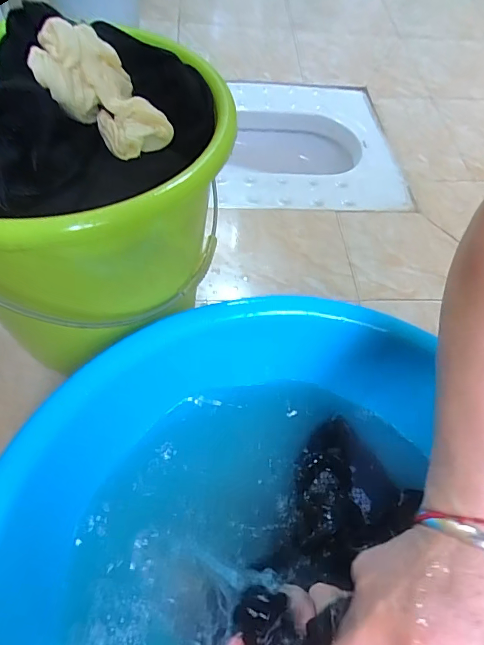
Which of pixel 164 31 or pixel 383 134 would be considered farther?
pixel 164 31

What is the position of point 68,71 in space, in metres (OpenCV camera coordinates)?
(-0.124, -0.179, 0.305)

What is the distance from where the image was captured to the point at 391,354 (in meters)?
0.432

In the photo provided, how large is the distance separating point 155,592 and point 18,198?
0.352 meters

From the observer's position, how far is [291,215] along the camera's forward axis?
762 millimetres

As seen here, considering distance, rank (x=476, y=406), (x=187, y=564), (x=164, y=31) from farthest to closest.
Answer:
(x=164, y=31) → (x=187, y=564) → (x=476, y=406)

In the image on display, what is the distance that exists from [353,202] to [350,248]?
0.128 m

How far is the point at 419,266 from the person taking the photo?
2.302ft

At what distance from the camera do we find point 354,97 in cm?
98.8

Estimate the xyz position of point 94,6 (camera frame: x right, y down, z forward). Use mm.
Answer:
(-338, -725, 981)

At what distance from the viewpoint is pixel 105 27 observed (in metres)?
0.385

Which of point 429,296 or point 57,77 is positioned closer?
point 57,77

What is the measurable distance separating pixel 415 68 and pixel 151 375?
42.62 inches

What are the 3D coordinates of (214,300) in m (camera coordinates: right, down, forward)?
(-0.042, -0.033, 0.638)

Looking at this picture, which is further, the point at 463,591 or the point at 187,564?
the point at 187,564

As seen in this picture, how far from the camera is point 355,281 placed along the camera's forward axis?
679 mm

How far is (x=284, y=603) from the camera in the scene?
0.293m

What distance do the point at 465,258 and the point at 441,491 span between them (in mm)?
161

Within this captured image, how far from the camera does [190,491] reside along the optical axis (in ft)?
1.393

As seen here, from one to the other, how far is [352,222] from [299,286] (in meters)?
0.193

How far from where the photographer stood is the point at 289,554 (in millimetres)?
394

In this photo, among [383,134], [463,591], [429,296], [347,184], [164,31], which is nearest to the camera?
[463,591]

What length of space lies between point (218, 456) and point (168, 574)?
11.7 centimetres
